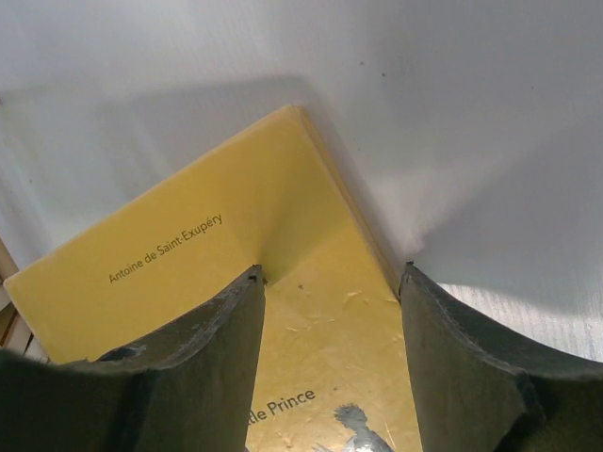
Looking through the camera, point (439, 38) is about 10.3 cm away.
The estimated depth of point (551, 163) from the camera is 9.9 cm.
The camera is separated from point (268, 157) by 14.3 cm.
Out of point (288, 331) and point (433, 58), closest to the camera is point (433, 58).
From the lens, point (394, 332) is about 15.4 cm away.
